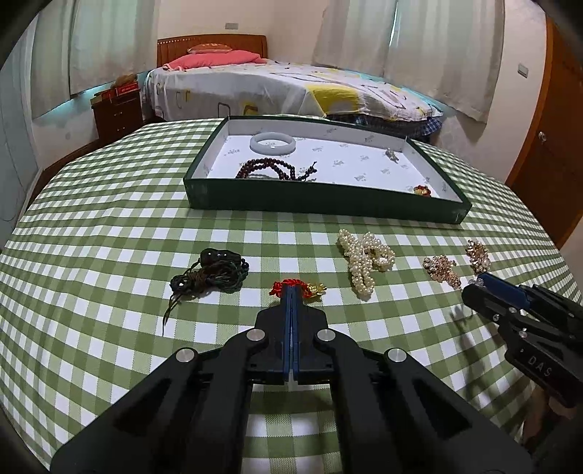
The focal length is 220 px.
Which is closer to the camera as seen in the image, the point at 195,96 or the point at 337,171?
the point at 337,171

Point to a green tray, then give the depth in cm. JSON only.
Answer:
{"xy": [327, 204], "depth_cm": 20.9}

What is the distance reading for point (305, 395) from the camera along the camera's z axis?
0.344 feet

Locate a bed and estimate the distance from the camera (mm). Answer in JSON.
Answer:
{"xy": [291, 87], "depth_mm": 502}

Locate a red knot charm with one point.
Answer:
(287, 284)

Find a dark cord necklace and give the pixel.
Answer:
[211,274]

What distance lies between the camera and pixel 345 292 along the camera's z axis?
0.519 ft

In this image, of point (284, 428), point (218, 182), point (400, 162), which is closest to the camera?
point (284, 428)

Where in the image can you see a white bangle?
[272, 142]

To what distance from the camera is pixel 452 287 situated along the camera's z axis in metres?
0.167

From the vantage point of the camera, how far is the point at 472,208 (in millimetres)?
281

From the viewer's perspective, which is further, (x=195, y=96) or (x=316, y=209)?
(x=195, y=96)

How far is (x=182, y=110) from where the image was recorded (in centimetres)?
102.4

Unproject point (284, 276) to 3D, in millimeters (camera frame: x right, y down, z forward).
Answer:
(-5, 30, 163)

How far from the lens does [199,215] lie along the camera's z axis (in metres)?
0.200

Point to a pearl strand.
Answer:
[364, 259]

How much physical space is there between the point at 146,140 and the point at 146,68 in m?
2.013

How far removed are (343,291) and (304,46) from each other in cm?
259.1

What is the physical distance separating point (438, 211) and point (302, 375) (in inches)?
9.33

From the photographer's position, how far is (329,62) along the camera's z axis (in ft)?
5.314

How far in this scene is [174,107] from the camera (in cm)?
109.4

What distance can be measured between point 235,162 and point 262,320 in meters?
0.231

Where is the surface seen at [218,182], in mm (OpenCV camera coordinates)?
(-64, -46, 184)
